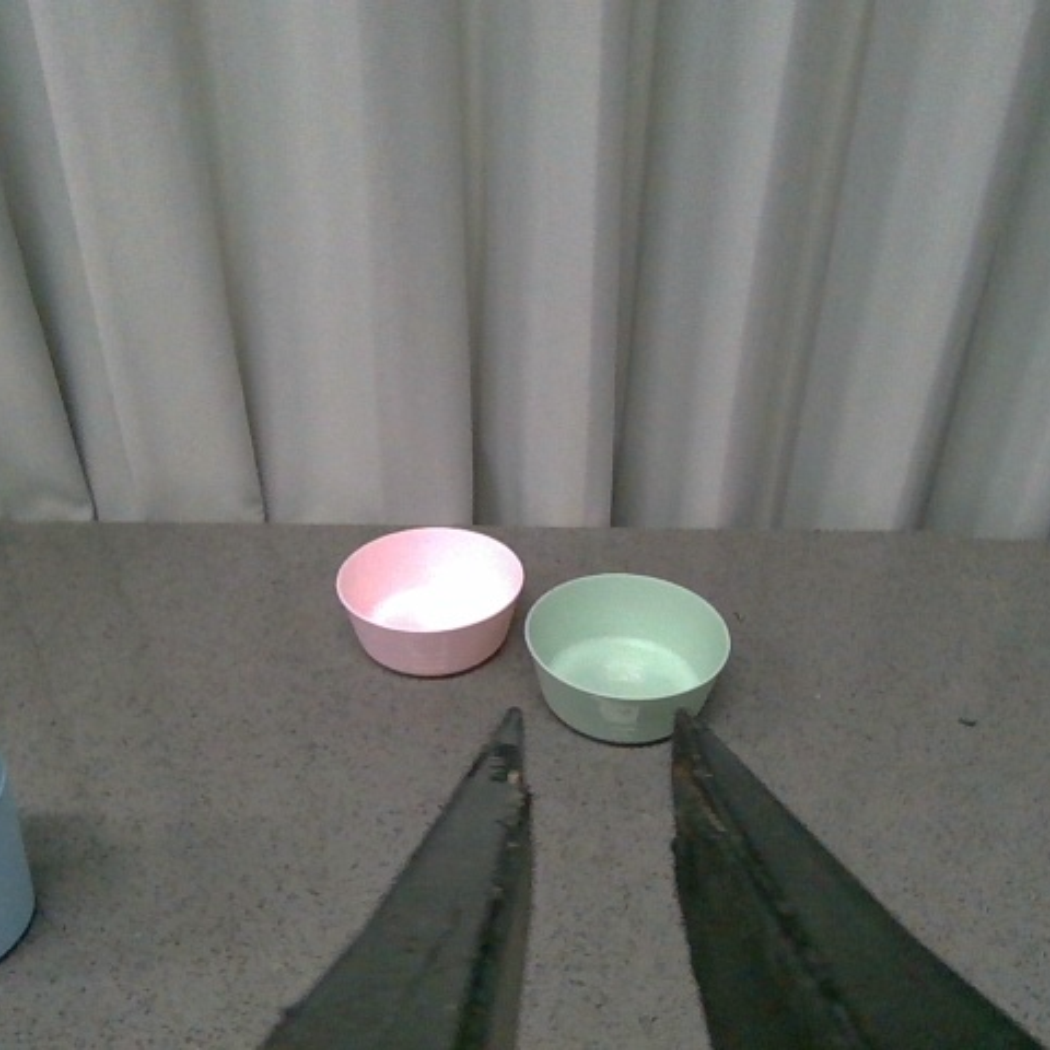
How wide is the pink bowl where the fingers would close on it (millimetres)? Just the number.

114

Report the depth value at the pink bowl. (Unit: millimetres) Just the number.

617

